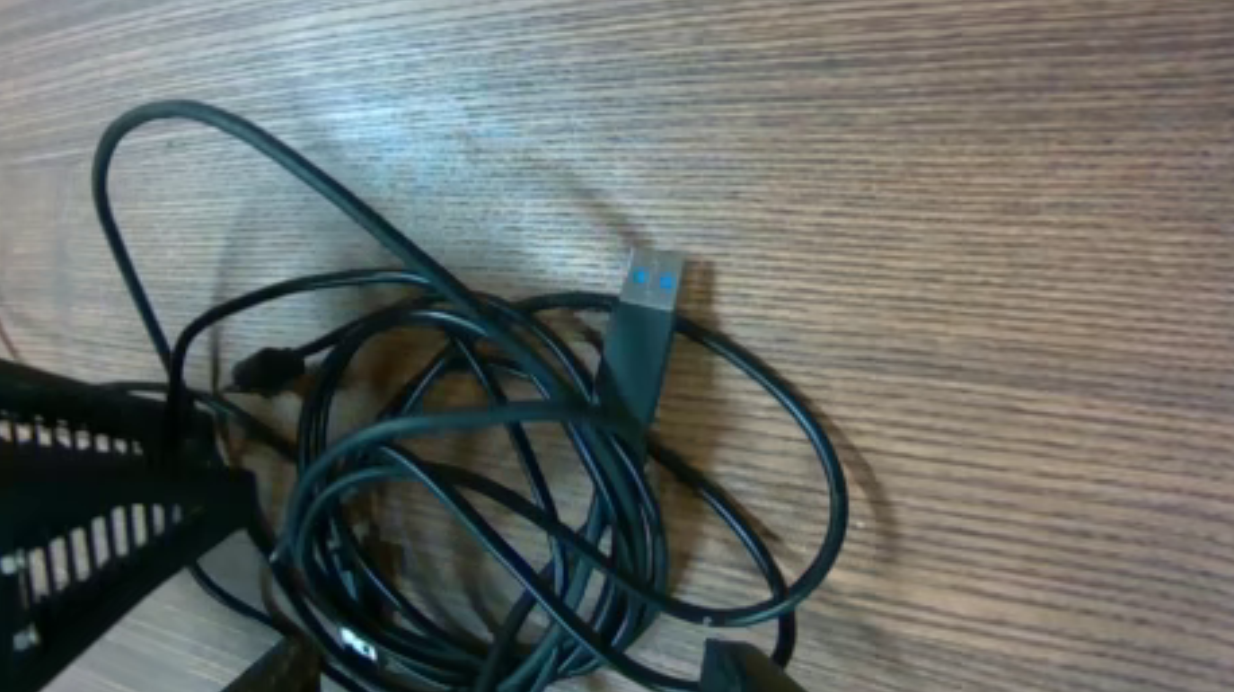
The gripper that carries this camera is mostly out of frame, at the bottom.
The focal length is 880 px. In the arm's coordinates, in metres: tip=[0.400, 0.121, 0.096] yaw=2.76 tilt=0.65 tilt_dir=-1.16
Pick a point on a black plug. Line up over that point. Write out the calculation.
Black plug: at (270, 367)
Where the gripper would land: (755, 529)
Error right in the image ≈ -0.142 m
Error up in the image ≈ 0.035 m
Image right, in the arm's axes = (cos(yaw), sin(yaw)) = (cos(2.76), sin(2.76)) = (-0.928, 0.372)
Image up, in the arm's axes = (-sin(yaw), cos(yaw)) = (-0.372, -0.928)
Move = error right * image right + error up * image up = -0.142 * (-0.928, 0.372) + 0.035 * (-0.372, -0.928) = (0.119, -0.085) m
New position = tip + move = (0.400, 0.121) + (0.119, -0.085) = (0.519, 0.036) m
Distance to move = sqrt(0.119^2 + (-0.085)^2) = 0.146 m
Already lined up (within 0.02 m)? 0.146 >= 0.02, so no
